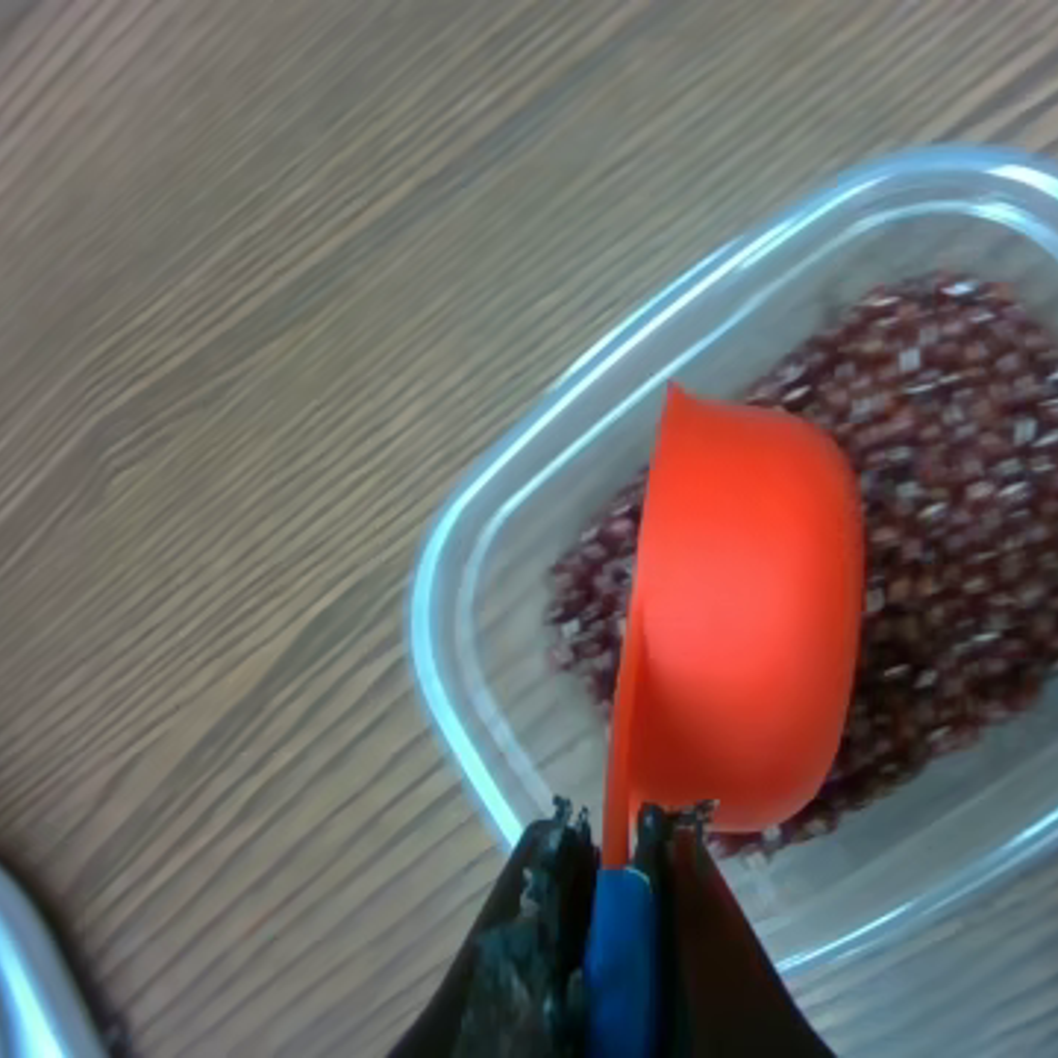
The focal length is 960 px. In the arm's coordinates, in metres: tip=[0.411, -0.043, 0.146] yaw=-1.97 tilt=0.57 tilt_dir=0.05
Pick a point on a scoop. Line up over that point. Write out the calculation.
Scoop: pixel (739, 601)
Going straight down, the gripper lands at: (691, 822)
Offset right in the image ≈ 0.007 m
Offset up in the image ≈ 0.027 m
Image right, in the arm's axes = (cos(yaw), sin(yaw)) = (cos(-1.97), sin(-1.97)) = (-0.389, -0.921)
Image up, in the arm's axes = (-sin(yaw), cos(yaw)) = (0.921, -0.389)
Move = offset right · image right + offset up · image up = 0.007 · (-0.389, -0.921) + 0.027 · (0.921, -0.389) = (0.022, -0.017) m
Goal = tip + move = (0.411, -0.043) + (0.022, -0.017) = (0.433, -0.060) m
Distance to move = √(0.022² + (-0.017)²) = 0.028 m
Lined up to begin with (within 0.02 m)? 0.028 ≥ 0.02, so no
